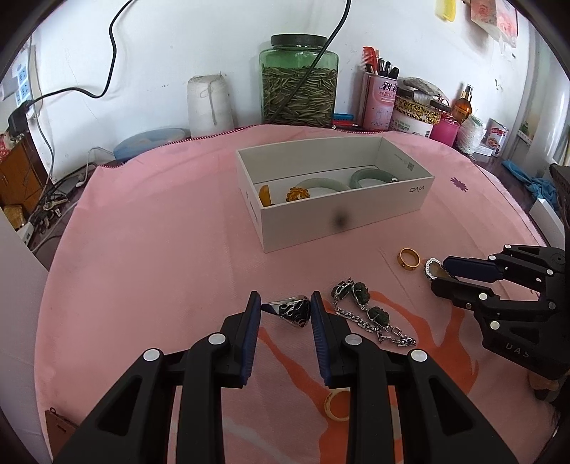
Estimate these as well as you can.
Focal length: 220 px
- real distance the pink pen can at x=379, y=101 to the white box at x=342, y=217 (centimeters): 29.2
- depth at pixel x=236, y=282 (centimeters): 15.7
- excess range of the pink pen can at x=379, y=101 relative to the white box at x=342, y=217 (centimeters): 13.2
- pixel x=142, y=101 distance from pixel x=120, y=299 (centimeters): 34.5
